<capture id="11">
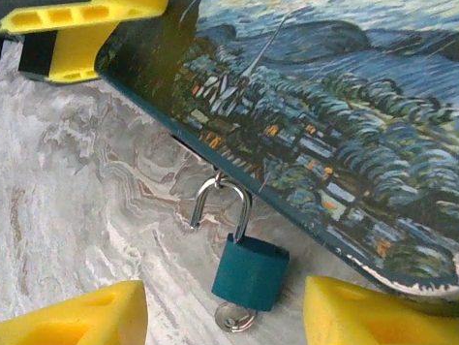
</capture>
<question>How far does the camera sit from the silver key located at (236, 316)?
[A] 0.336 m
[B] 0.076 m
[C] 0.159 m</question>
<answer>C</answer>
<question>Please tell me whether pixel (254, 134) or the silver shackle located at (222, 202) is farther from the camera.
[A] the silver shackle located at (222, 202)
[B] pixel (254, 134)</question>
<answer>A</answer>
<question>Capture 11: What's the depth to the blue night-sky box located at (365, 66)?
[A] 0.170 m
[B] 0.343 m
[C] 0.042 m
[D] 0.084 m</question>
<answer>D</answer>
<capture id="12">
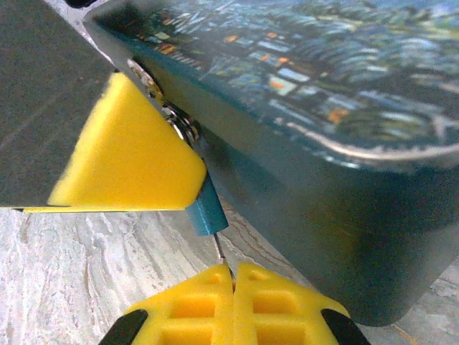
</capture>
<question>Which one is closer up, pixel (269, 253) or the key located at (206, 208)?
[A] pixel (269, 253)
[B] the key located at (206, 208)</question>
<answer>B</answer>
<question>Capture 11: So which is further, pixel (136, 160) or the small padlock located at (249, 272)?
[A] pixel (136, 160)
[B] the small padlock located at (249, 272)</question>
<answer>A</answer>
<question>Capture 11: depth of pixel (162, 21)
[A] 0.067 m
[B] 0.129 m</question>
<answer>B</answer>
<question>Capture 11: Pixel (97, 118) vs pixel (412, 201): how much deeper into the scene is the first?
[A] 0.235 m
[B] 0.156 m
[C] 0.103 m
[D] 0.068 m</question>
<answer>A</answer>
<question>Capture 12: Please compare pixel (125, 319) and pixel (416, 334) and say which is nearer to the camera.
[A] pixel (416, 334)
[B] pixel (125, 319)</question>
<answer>B</answer>
